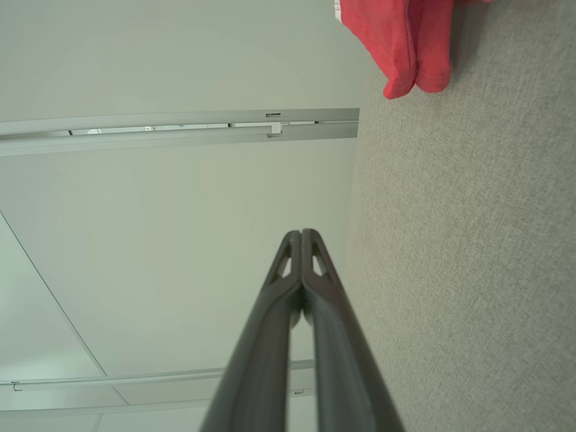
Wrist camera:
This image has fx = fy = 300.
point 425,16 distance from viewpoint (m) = 0.156
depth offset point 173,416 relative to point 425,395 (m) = 0.964
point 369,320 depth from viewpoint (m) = 0.389
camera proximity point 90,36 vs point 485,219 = point 485,219
